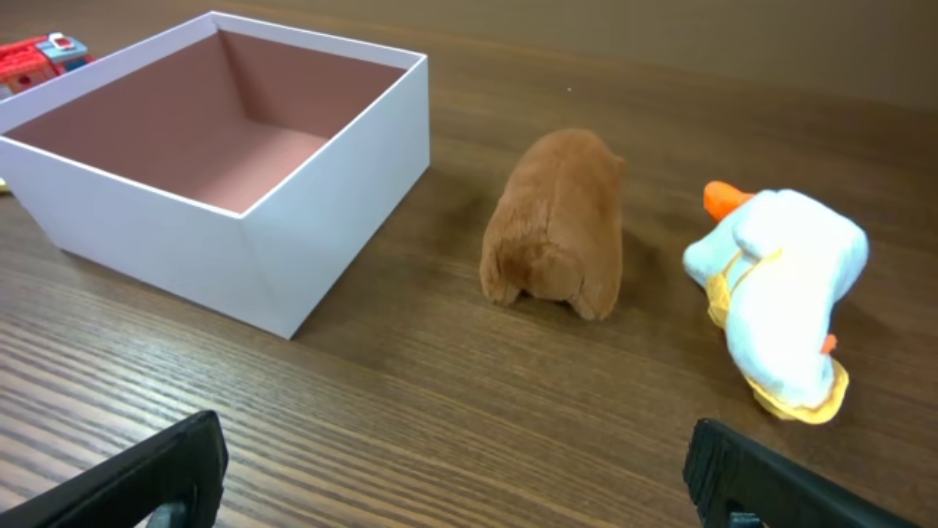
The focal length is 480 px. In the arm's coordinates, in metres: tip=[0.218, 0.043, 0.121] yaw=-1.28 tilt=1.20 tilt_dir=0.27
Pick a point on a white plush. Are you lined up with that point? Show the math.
White plush: pixel (786, 295)
Spot straight below the gripper: below the image
Gap right in the image: about 0.156 m
Gap up in the image: about 0.106 m
Image right, in the arm's axes = (cos(yaw), sin(yaw)) = (cos(-1.28), sin(-1.28)) = (0.287, -0.958)
Image up, in the arm's axes = (-sin(yaw), cos(yaw)) = (0.958, 0.287)
Move = gap right * image right + gap up * image up = 0.156 * (0.287, -0.958) + 0.106 * (0.958, 0.287) = (0.146, -0.119) m
Target = tip + move = (0.218, 0.043) + (0.146, -0.119) = (0.364, -0.076) m
Distance to move = sqrt(0.146^2 + (-0.119)^2) = 0.188 m
Lined up (within 0.02 m)? 0.188 >= 0.02, so no
